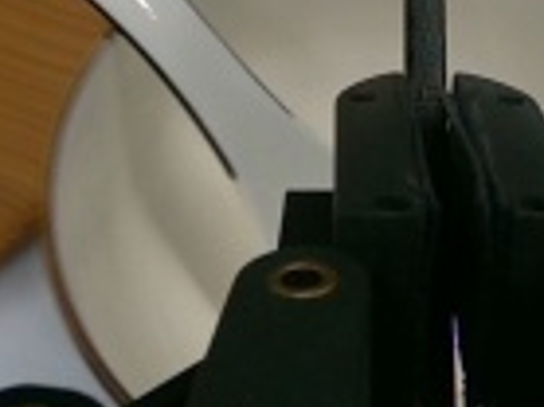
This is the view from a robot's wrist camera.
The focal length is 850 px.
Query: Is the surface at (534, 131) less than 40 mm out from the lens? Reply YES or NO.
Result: NO
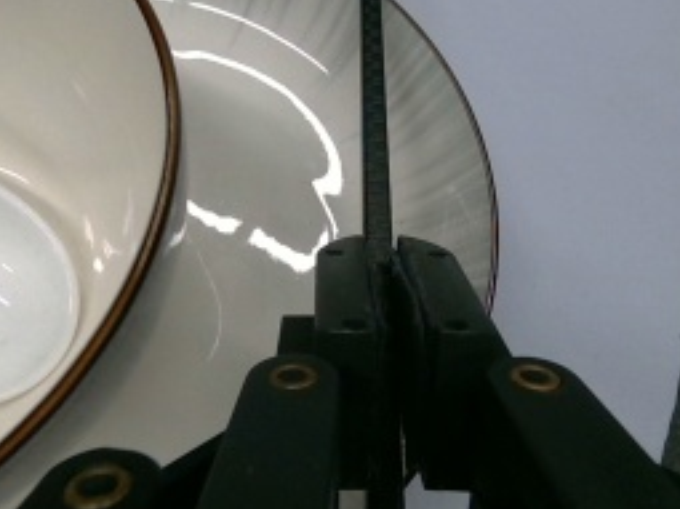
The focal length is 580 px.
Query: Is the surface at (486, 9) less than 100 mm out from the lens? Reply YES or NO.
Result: NO
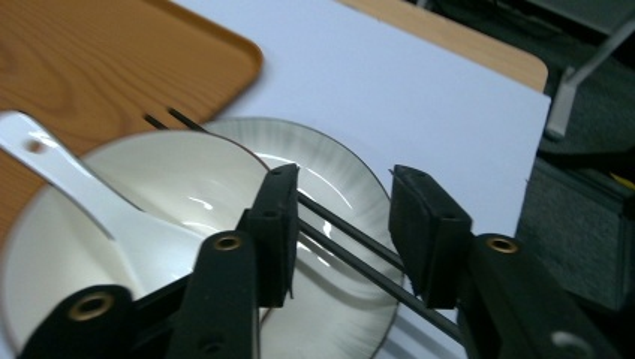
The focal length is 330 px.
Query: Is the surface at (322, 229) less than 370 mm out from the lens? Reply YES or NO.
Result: YES
